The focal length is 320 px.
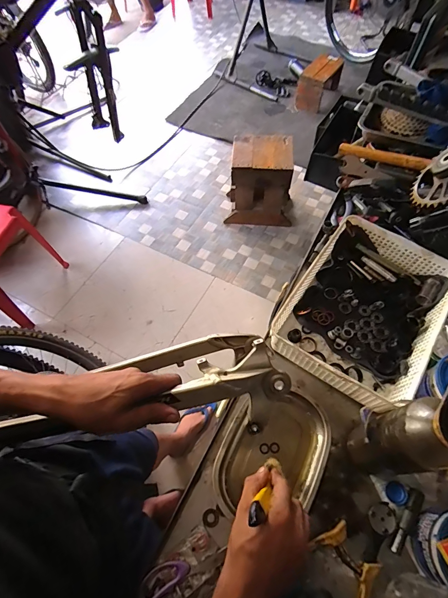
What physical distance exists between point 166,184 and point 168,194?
0.298 ft

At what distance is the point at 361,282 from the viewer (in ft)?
2.213

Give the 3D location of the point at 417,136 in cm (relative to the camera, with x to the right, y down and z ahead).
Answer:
(47.8, -40.0, 79.1)

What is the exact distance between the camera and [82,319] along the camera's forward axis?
1.593m

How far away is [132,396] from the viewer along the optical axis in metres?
0.355

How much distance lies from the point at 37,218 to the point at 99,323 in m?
0.808

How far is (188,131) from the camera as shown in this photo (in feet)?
7.567

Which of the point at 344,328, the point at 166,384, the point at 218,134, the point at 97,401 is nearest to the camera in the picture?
the point at 97,401

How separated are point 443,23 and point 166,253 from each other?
1391 mm

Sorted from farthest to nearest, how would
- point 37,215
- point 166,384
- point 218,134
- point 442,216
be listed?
1. point 218,134
2. point 37,215
3. point 442,216
4. point 166,384

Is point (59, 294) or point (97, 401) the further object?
point (59, 294)

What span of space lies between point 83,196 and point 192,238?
0.745 meters

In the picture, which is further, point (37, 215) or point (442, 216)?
point (37, 215)

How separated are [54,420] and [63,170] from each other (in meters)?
2.157

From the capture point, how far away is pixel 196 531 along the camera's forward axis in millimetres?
480

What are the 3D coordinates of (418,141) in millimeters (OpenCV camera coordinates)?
(478, -387, 790)

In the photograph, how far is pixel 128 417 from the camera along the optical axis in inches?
13.92

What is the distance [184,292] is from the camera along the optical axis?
5.544 feet

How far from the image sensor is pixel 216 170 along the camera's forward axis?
2116mm

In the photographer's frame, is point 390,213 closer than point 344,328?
No

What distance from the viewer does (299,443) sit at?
53.6 centimetres

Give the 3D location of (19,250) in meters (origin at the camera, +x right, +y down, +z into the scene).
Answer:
(-1.148, -0.270, 1.819)

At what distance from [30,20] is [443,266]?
5.403 feet
